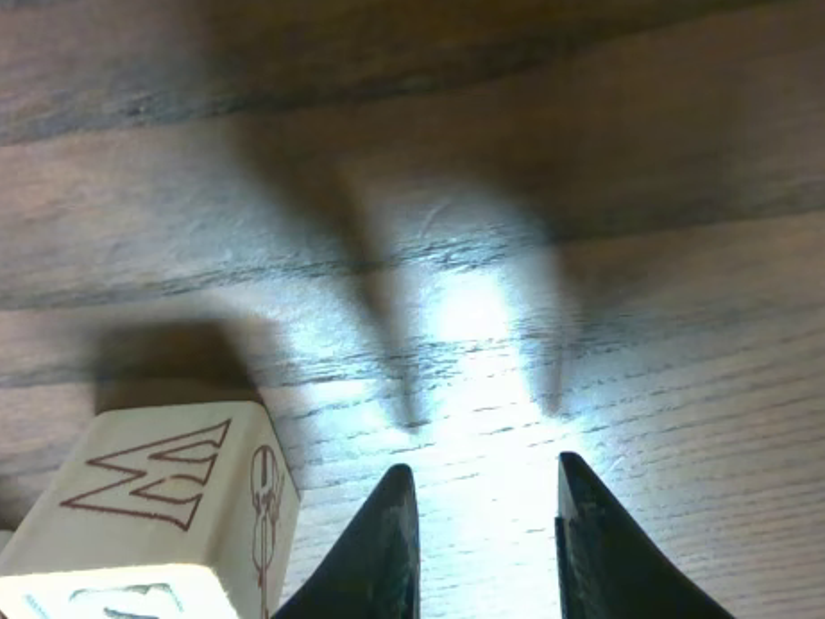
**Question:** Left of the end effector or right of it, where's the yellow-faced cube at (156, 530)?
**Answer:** Left.

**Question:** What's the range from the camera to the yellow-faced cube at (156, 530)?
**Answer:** 81 mm.

